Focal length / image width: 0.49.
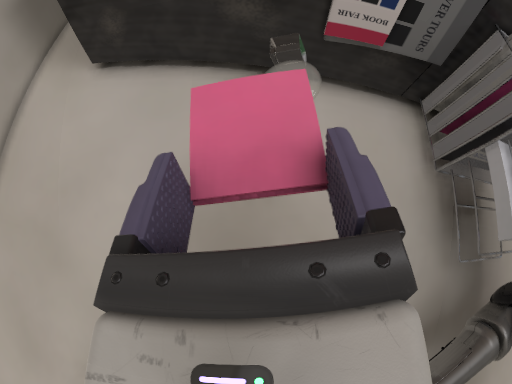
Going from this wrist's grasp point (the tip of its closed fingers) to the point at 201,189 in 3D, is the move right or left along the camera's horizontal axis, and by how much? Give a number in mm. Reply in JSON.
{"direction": "left", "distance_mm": 29}

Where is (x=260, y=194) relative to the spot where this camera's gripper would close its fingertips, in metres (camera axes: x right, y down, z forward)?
(0.004, 0.014, 0.005)

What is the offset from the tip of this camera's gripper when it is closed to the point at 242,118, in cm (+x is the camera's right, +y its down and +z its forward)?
(-0.6, -3.0, 1.2)

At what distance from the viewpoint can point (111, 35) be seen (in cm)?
38.2

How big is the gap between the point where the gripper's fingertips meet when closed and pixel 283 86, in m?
0.06

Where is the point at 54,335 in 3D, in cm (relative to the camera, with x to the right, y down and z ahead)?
(-40.1, 28.5, 32.8)

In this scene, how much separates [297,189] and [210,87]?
0.09m

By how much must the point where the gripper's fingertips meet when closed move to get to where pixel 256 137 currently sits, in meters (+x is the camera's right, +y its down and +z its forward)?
(0.002, -0.018, 0.008)

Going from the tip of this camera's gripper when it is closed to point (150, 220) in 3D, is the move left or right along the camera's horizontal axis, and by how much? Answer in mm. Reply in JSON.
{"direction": "left", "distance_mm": 41}

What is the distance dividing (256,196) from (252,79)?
0.245ft

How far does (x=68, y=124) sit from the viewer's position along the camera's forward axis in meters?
0.44

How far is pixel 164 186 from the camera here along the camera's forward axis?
0.355 ft

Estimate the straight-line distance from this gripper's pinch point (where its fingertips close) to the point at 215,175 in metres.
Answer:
0.02

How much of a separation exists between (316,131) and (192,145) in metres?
0.07

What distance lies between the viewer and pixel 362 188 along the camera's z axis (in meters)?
0.08

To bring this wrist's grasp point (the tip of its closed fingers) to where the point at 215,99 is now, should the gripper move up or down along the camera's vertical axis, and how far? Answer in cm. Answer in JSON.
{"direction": "up", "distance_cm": 4.5}

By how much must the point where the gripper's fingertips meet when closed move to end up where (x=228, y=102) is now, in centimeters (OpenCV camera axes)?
(-1.5, -4.2, 1.6)

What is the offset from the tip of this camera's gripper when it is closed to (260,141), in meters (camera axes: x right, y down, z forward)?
(0.004, -0.015, 0.007)

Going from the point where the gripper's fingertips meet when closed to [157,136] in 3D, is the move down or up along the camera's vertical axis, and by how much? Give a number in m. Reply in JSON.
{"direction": "up", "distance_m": 0.094}

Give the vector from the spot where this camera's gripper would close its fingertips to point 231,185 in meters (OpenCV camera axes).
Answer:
(-0.012, 0.010, 0.004)
